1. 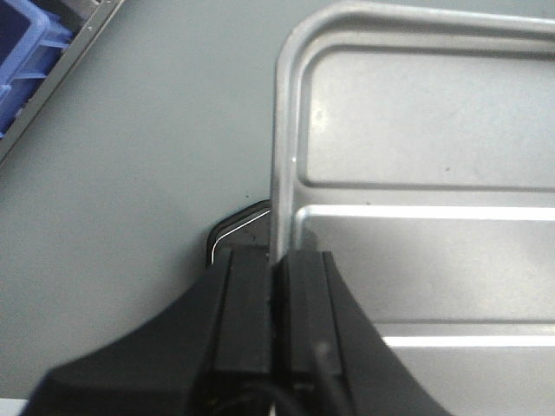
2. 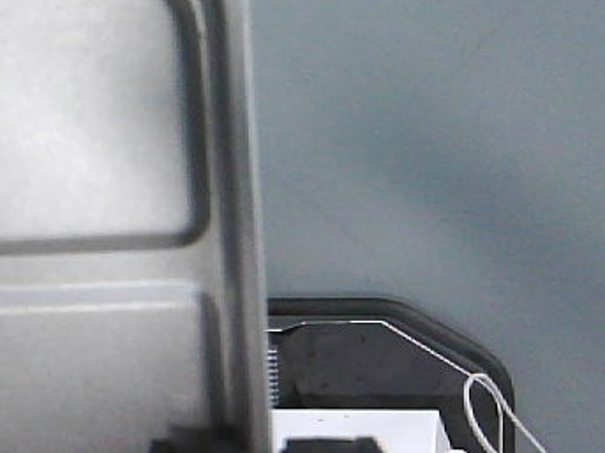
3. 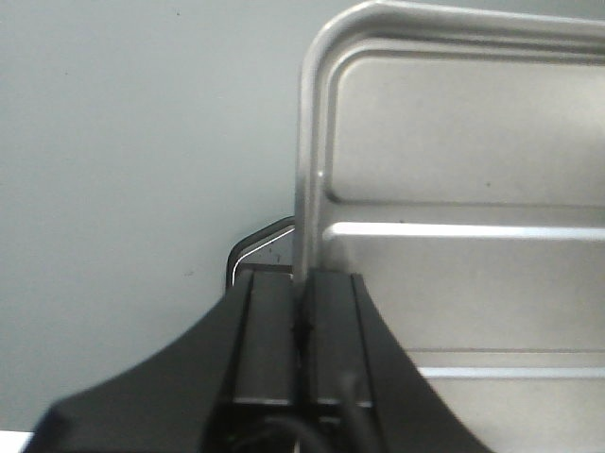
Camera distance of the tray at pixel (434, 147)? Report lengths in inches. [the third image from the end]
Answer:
Close to 5.3in.
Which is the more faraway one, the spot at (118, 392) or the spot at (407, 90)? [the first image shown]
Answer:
I think the spot at (407, 90).
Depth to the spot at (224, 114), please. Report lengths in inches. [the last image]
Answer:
Somewhere near 35.2in.
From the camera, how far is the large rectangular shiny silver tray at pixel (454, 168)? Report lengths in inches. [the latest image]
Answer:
I'd say 4.8in.
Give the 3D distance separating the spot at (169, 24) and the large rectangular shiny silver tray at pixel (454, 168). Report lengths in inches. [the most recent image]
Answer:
~35.0in
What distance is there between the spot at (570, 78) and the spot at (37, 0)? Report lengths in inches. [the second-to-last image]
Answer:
approx 36.4in
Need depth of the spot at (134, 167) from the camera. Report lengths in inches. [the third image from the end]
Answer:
Around 35.8in.
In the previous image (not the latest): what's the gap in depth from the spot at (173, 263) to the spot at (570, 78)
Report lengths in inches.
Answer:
Just about 33.3in.
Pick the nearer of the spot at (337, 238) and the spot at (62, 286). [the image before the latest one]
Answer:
The spot at (62, 286), I think.
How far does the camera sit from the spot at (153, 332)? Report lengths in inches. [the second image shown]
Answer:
I'd say 5.2in.
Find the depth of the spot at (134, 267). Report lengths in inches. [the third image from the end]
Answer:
Looks like 43.2in.
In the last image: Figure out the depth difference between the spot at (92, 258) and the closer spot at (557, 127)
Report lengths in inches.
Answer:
Estimated 32.6in.
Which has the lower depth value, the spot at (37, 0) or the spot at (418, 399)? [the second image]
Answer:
It's the spot at (37, 0).
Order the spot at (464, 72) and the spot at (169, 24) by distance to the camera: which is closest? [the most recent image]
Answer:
Should be the spot at (464, 72).
